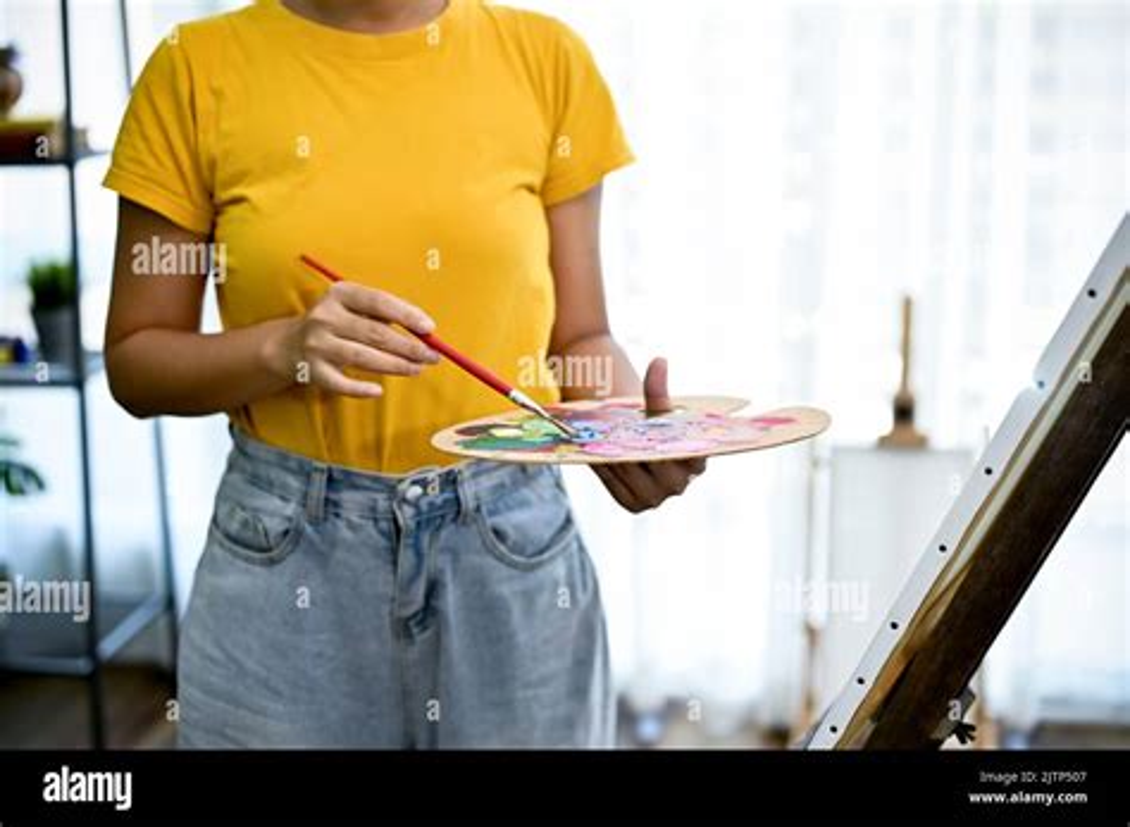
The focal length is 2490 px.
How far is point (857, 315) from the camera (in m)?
2.760
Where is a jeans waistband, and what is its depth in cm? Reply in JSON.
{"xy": [373, 484], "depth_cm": 215.4}
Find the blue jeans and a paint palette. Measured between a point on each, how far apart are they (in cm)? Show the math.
Blue jeans: at (394, 611), depth ≈ 218.3 cm
Paint palette: at (632, 430), depth ≈ 212.7 cm
Offset across the image ≈ 26.2 cm
Depth offset = 218.3 − 212.7 = 5.6 cm
Distance = √(offset across the image² + depth offset²) = √(26.2² + 5.6²) = 26.8 cm
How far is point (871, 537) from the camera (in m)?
2.514
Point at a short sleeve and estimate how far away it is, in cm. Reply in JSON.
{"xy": [165, 144], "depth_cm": 211.4}
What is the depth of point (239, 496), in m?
2.199
